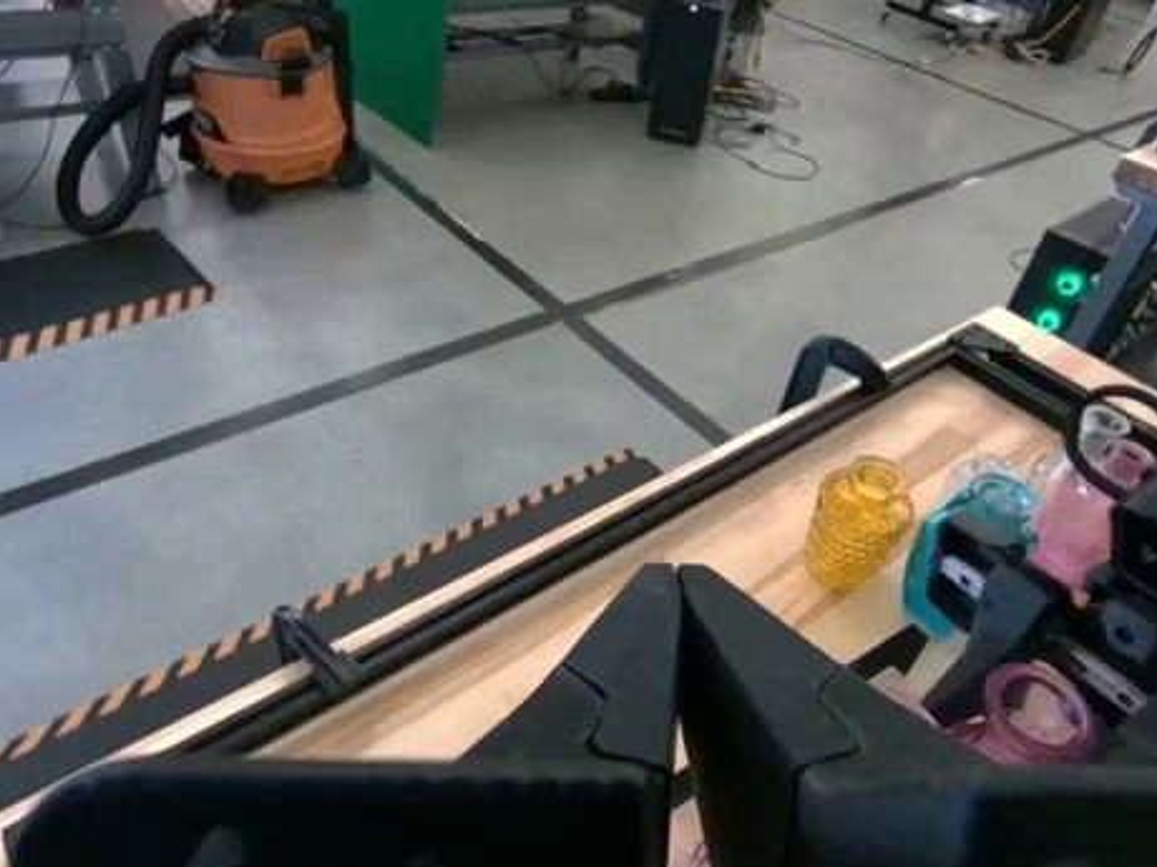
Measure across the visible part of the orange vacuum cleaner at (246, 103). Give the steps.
Real size ≈ 87.7 cm
Edges: (78, 131), (352, 87)
Apparent size = √((352 - 78)² + (131 - 87)²) = 278 px
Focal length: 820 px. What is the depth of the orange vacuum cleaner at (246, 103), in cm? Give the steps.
Depth = focal length × real size / apparent size = 820 × 87.7 / 278 = 258.7 cm
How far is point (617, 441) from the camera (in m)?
2.11
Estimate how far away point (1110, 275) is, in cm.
173.1
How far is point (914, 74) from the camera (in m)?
5.09
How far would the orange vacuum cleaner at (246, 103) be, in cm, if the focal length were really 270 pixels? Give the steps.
Depth = focal length × real size / apparent size = 270 × 87.7 / 278 = 85.2 cm
